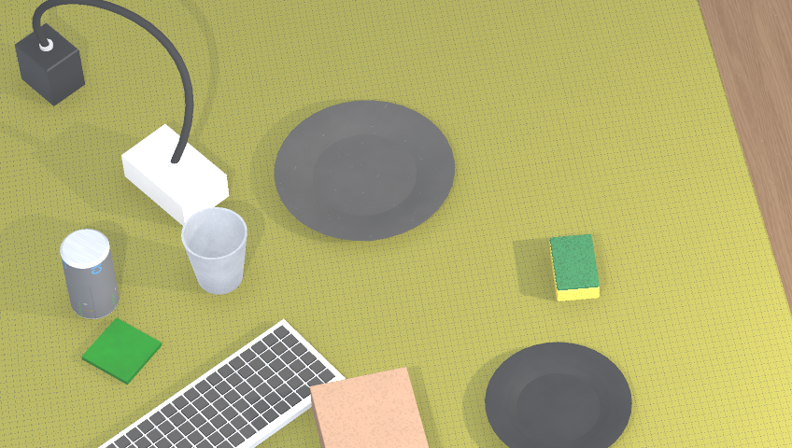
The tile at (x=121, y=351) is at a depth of 12.9 feet.
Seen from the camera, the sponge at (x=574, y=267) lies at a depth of 13.0 feet.
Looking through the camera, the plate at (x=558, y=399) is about 12.6 feet away.
